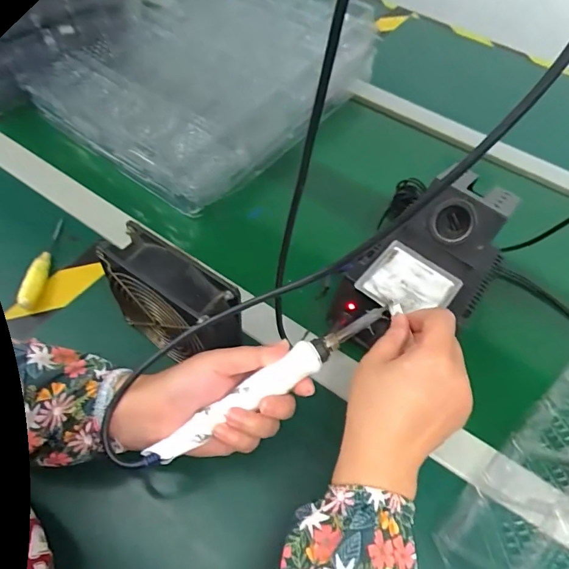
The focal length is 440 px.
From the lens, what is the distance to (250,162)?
57.9 centimetres

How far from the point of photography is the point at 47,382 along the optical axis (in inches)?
12.93

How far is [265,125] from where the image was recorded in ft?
1.99

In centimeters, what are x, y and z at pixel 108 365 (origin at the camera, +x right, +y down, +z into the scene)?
(-13.8, 6.3, 34.8)

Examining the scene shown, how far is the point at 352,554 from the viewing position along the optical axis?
251 millimetres

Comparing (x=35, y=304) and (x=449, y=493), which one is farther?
(x=35, y=304)

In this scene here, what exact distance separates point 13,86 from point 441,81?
0.89 meters

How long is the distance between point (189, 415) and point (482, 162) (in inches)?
22.03

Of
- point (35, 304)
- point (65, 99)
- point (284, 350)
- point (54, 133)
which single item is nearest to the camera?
point (284, 350)

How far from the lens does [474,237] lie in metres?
0.37

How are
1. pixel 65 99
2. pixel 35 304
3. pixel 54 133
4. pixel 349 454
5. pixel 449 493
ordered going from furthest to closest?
pixel 54 133 → pixel 65 99 → pixel 35 304 → pixel 449 493 → pixel 349 454

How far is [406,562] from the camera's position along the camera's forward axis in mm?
263

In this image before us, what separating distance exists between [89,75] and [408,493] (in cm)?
66.1

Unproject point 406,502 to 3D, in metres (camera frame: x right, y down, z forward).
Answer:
(0.075, 0.135, 0.275)

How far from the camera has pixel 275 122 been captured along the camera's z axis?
611mm

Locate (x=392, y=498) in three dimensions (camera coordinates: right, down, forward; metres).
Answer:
(0.066, 0.130, 0.270)

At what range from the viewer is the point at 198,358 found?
0.33 m

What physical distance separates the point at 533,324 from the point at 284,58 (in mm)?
618

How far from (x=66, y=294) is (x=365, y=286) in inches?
12.35

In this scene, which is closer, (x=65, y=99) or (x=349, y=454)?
(x=349, y=454)

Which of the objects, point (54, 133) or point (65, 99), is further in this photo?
point (54, 133)

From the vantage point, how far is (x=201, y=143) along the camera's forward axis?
0.56 m

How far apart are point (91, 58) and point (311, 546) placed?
68.7cm
